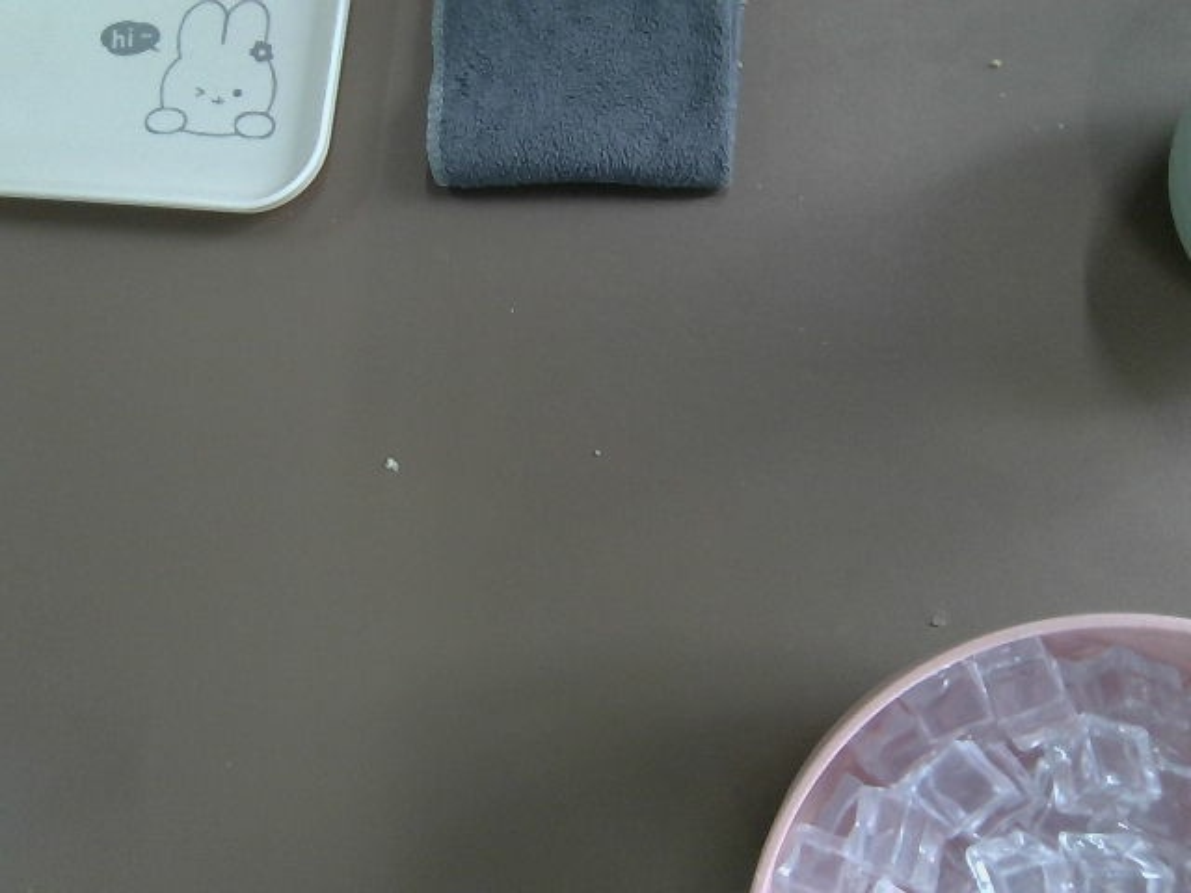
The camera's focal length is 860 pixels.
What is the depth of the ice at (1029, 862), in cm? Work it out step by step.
Actual size ≈ 2.9 cm
Edge pixels: (968, 862), (1065, 862)
Apparent size = 1065 - 968 = 97 px
Depth = focal length · actual size / apparent size = 860 · 2.9 / 97 = 25.7 cm
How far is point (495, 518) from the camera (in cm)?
34.3
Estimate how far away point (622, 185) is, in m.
0.352
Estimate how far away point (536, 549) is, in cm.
34.0
